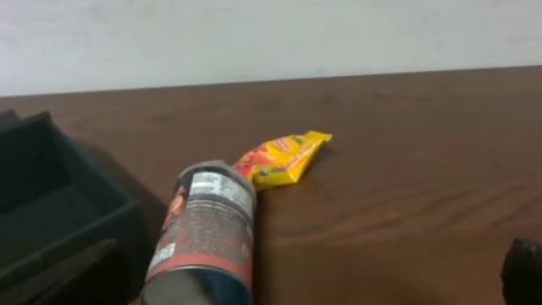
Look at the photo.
Is the separation between pixel (464, 99) and the camera under 37 centimetres? -> no
I'm trying to figure out if pixel (408, 256) or pixel (341, 58) is closer to the camera. Which? -> pixel (408, 256)
How far into the scene is pixel (490, 113), counting from the camera? Measure in centimetres. Leave out the unit. -> 47.7
Which has the lower depth value, pixel (207, 105) or pixel (134, 256)? -> pixel (134, 256)
Distance of pixel (181, 303) from the lens? Measure in centimetres. Leave out the unit. -> 24.8
